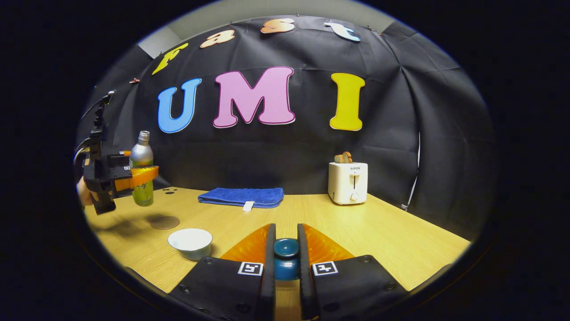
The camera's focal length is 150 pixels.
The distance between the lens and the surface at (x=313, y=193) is 70 centimetres.
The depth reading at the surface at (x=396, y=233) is 22 centimetres.
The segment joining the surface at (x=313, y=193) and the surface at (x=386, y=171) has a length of 39 centimetres.
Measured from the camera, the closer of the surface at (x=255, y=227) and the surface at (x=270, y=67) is the surface at (x=255, y=227).
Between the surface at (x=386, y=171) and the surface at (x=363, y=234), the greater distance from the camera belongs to the surface at (x=386, y=171).
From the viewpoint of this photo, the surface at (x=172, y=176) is 69 centimetres away.
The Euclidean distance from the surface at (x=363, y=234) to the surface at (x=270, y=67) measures 80 centimetres.
